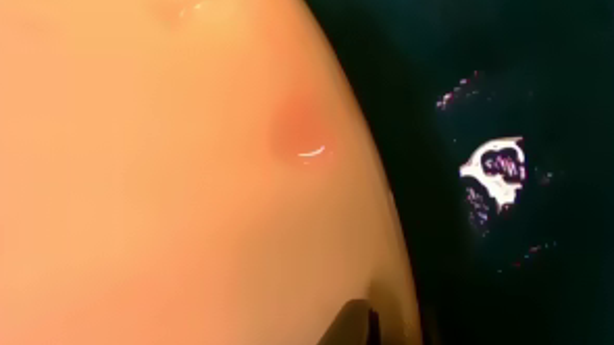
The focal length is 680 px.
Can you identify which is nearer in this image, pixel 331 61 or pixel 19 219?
pixel 331 61

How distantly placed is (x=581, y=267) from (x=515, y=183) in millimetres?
15

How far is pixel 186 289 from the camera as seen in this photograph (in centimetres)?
11.6

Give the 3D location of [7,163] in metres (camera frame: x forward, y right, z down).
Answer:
(0.127, -0.052, -0.002)

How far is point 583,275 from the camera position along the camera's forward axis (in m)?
0.09

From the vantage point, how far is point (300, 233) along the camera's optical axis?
10.8 cm

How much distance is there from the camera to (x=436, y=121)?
0.321 feet

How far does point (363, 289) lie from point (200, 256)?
28mm

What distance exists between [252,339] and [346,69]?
4.5 cm

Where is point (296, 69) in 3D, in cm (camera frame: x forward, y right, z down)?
(10.6, -0.1, -1.6)

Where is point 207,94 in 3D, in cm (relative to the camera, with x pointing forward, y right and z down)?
(11.2, -1.6, -1.3)

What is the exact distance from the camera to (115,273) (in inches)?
4.76

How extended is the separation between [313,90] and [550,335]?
50mm

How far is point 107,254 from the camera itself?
12.1 centimetres

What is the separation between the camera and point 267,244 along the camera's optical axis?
0.11 m

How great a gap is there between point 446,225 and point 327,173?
20mm

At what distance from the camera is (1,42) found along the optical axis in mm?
126

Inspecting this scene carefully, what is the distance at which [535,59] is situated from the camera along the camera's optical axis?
9.1 centimetres

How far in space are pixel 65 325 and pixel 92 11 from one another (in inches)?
2.13

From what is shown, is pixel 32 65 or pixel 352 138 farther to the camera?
pixel 32 65
